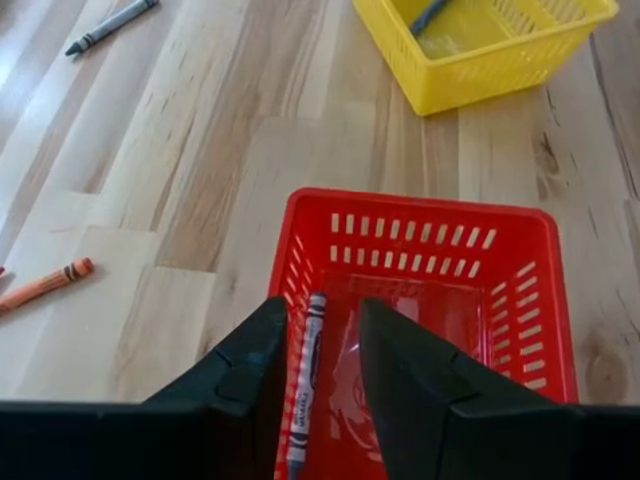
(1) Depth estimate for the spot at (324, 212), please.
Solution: Roughly 8.1 inches
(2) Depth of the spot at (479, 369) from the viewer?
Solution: Roughly 2.7 inches
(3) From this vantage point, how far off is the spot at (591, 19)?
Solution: Roughly 9.5 inches
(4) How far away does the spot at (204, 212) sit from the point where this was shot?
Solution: Roughly 10.4 inches
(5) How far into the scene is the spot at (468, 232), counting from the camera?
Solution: Roughly 7.9 inches
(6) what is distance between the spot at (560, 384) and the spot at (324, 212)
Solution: Roughly 4.5 inches
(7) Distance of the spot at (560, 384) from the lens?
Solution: Roughly 6.3 inches
